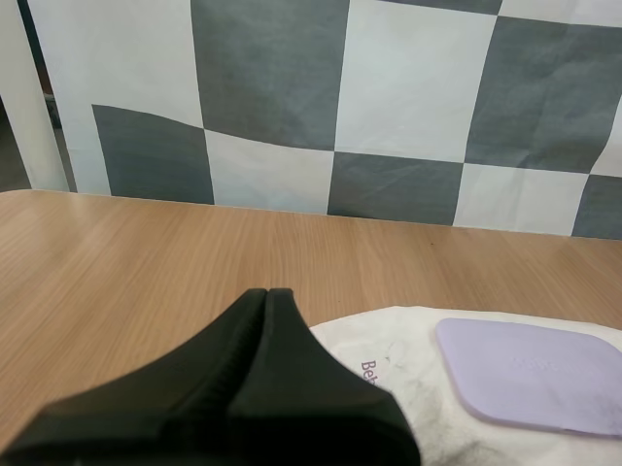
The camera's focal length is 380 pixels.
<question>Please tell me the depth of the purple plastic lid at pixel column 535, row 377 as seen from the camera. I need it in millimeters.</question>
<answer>183 mm</answer>
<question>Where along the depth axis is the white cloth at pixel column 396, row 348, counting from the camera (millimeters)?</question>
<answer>215 mm</answer>
